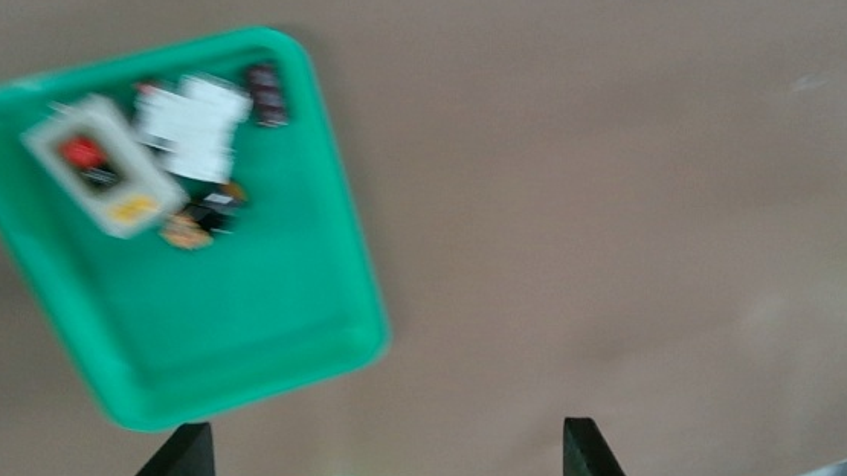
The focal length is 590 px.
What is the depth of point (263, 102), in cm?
46.7
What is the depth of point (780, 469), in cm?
87.3
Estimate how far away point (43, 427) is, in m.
0.562
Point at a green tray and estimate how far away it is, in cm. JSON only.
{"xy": [243, 324], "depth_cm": 56.6}
